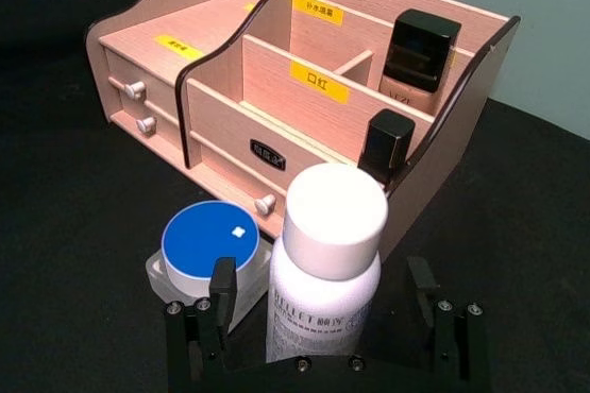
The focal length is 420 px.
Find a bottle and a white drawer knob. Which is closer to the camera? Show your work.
Bottle: at (323, 280), depth ≈ 14.3 cm
White drawer knob: at (265, 206), depth ≈ 29.3 cm
Compare the depths: 14.3 < 29.3
Closer: bottle
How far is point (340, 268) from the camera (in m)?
0.137
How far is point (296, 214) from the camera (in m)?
0.136
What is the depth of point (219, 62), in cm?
31.0
